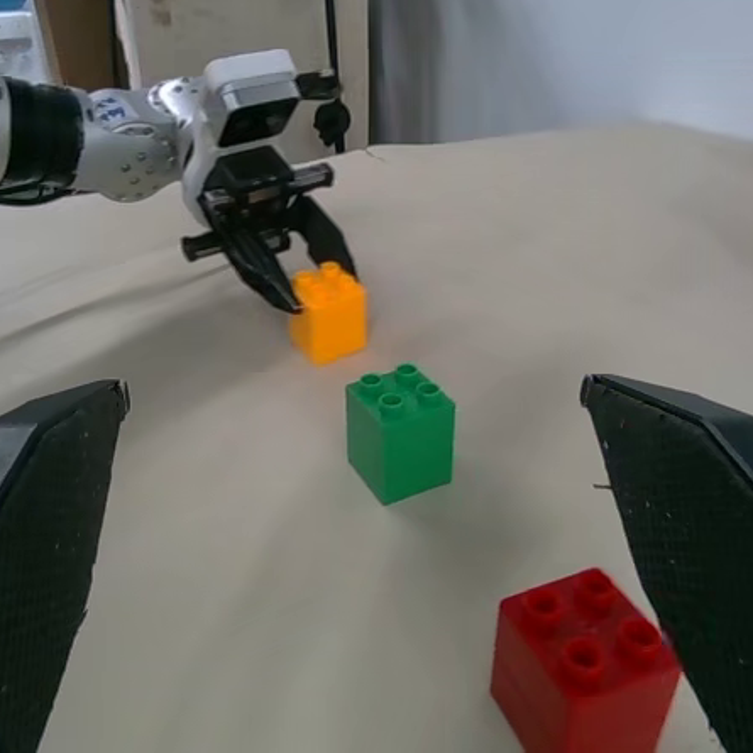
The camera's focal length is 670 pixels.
Width across the orange-yellow brick at [327, 330], please. (Unit: inches)
1.4
Guess the length of the orange-yellow brick at [327, 330]. (Unit: inches)
2.0
Which is nearer to the camera, would you say: the orange-yellow brick at [327, 330] or the red cube at [586, 672]?
red cube
